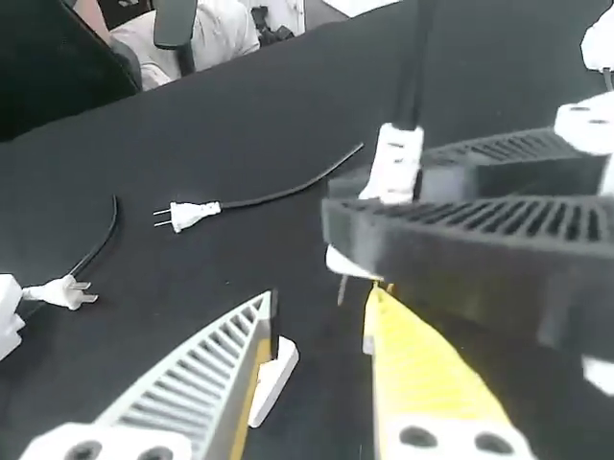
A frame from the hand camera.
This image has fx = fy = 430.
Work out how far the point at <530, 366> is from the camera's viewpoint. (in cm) about 26.4 cm
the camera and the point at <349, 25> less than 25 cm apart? no
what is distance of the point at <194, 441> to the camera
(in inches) about 3.1 in
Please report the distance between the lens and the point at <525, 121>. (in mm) about 424 mm
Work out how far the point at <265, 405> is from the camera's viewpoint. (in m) about 0.251 m
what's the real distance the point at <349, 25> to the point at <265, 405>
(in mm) about 526 mm
